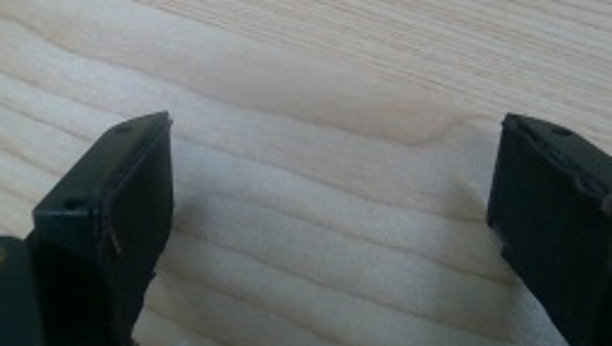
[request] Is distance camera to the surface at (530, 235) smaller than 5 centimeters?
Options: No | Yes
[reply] No
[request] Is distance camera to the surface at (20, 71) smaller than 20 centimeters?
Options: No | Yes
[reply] Yes
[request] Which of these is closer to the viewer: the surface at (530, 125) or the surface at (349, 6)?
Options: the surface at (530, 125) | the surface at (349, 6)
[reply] the surface at (530, 125)
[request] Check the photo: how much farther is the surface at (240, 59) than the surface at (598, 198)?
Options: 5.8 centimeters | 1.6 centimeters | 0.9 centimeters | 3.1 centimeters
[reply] 5.8 centimeters
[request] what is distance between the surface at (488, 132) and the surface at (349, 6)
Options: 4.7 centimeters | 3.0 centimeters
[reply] 4.7 centimeters
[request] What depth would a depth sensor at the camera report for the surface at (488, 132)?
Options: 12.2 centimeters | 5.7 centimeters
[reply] 12.2 centimeters
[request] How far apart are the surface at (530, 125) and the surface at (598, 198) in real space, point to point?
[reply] 2.1 centimeters.
